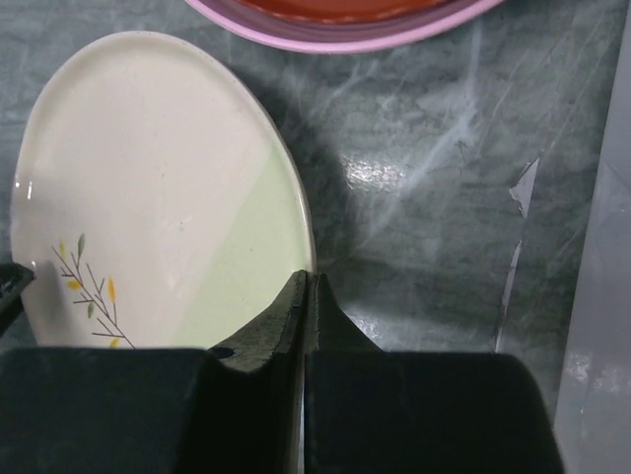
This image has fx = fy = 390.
From the look of it, pixel (521, 233) is 175 millimeters from the camera.
A straight line from pixel (533, 163) to pixel (535, 178) would be 7 millimeters long.
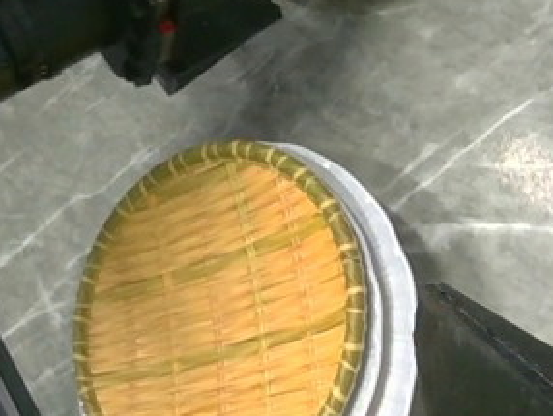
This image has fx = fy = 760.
From the look of it, pixel (134, 264) is 416 millimeters from the camera.
A straight line from pixel (134, 264) to pixel (354, 366) would be 150 millimeters long.
